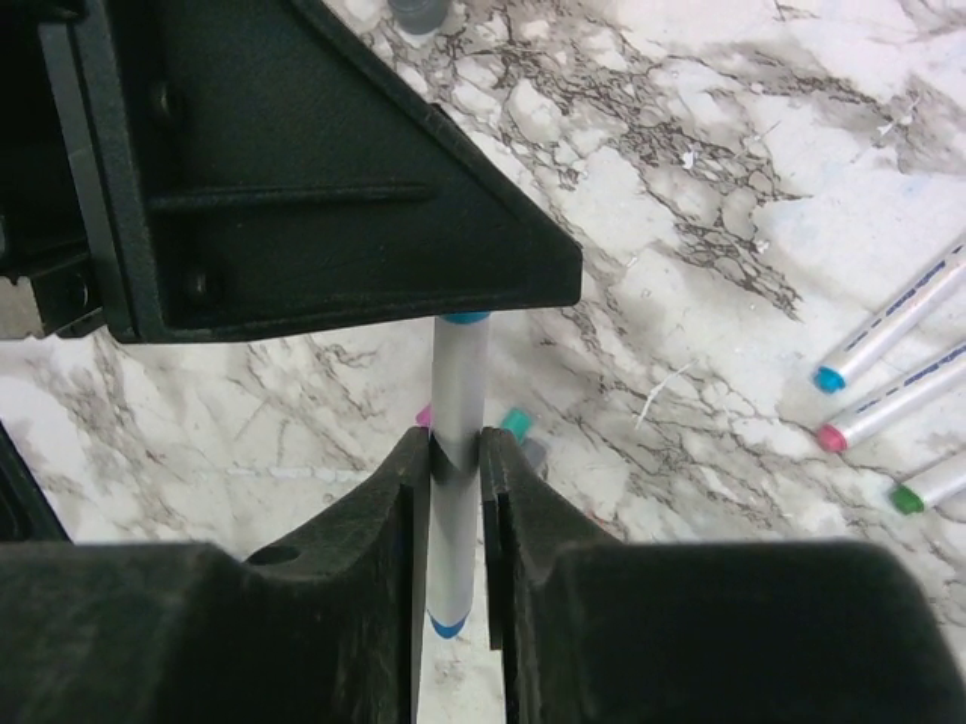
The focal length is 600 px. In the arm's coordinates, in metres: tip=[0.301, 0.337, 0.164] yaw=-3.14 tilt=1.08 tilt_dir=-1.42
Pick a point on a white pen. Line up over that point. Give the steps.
White pen: at (938, 282)
Spot straight below the gripper: (458, 437)
Offset right in the image ≈ 0.172 m
Offset up in the image ≈ 0.071 m
Image right, in the arm's axes = (cos(yaw), sin(yaw)) = (cos(-3.14), sin(-3.14)) = (-1.000, -0.002)
Image up, in the arm's axes = (-sin(yaw), cos(yaw)) = (0.002, -1.000)
Move = offset right · image right + offset up · image up = 0.172 · (-1.000, -0.002) + 0.071 · (0.002, -1.000) = (-0.172, -0.071) m
Goal = tip + move = (0.301, 0.337) + (-0.172, -0.071) = (0.129, 0.266) m
Length of the move = √((-0.172)² + (-0.071)²) = 0.186 m
Lined up already (within 0.02 m)? 0.186 ≥ 0.02, so no
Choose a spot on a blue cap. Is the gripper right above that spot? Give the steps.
Blue cap: at (826, 377)
Spot straight below the gripper: (458, 437)
Offset right in the image ≈ 0.124 m
Offset up in the image ≈ 0.031 m
Image right, in the arm's axes = (cos(yaw), sin(yaw)) = (cos(-3.14), sin(-3.14)) = (-1.000, -0.002)
Image up, in the arm's axes = (-sin(yaw), cos(yaw)) = (0.002, -1.000)
Move = offset right · image right + offset up · image up = 0.124 · (-1.000, -0.002) + 0.031 · (0.002, -1.000) = (-0.124, -0.031) m
Goal = tip + move = (0.301, 0.337) + (-0.124, -0.031) = (0.177, 0.306) m
Length of the move = √((-0.124)² + (-0.031)²) = 0.128 m
Lined up (within 0.02 m)? 0.128 ≥ 0.02, so no
